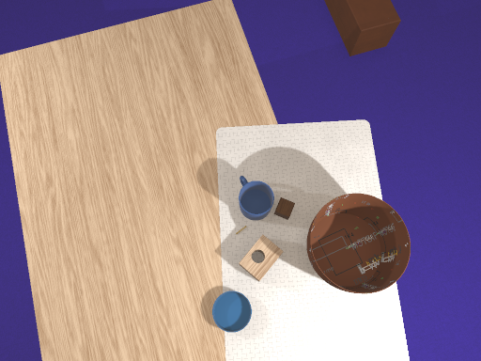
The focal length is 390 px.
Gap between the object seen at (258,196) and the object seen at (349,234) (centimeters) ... 9.6
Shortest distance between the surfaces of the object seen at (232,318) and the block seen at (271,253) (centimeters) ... 4.5
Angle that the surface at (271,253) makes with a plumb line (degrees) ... 90
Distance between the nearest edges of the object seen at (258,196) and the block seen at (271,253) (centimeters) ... 4.0
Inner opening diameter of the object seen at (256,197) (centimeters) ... 7.7
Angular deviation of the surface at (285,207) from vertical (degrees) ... 90
